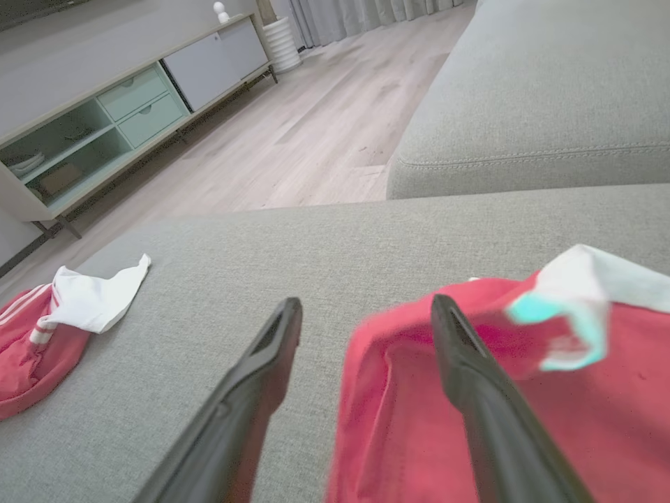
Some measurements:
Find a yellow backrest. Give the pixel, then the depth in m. not in view
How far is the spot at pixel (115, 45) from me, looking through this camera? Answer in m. 2.25 m
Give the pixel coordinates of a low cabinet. (110, 119)
